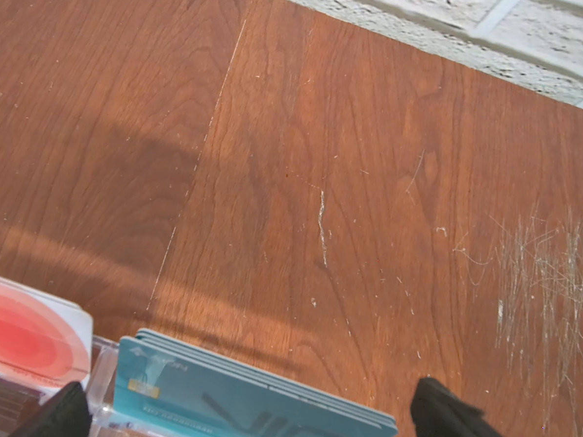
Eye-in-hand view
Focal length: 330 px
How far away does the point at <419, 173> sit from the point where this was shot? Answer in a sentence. The distance from the camera to the point at <419, 173> is 11.1 in.
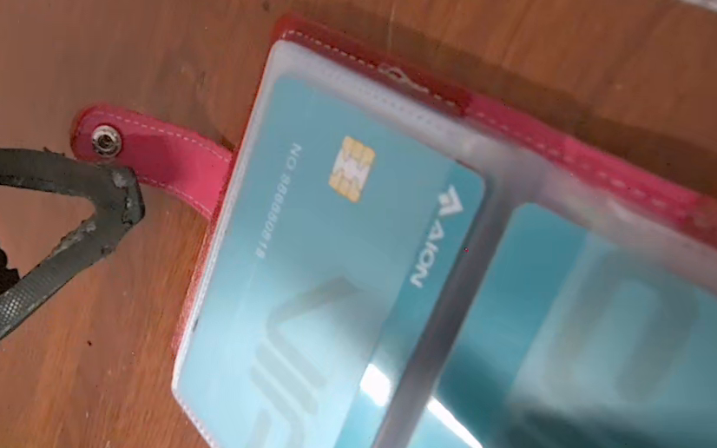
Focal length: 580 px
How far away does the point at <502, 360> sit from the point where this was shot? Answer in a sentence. The distance from the camera to the point at <502, 360> is 4.1 in.
